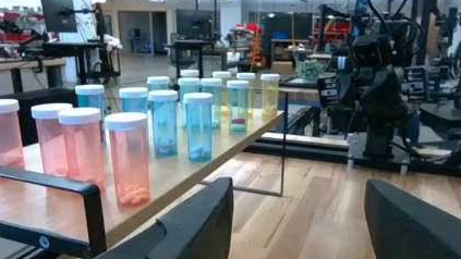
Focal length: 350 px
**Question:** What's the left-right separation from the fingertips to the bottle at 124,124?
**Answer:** 10.9 centimeters to the left

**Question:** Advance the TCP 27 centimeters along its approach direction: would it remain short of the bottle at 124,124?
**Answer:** Nope

